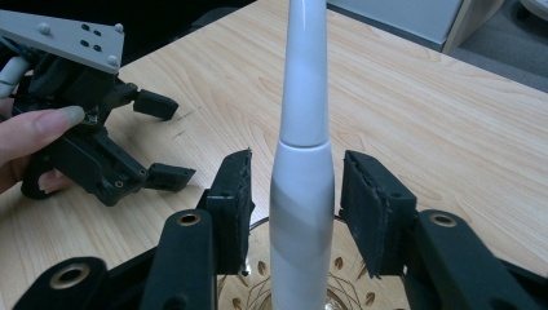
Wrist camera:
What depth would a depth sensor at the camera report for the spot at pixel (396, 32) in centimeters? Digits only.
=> 127
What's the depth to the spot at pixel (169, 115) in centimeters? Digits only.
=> 30
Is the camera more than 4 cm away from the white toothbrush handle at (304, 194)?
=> Yes
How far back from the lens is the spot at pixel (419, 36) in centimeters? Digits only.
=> 121
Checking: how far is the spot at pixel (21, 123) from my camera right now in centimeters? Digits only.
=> 17
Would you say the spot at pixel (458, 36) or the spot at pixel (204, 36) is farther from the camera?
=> spot at pixel (458, 36)
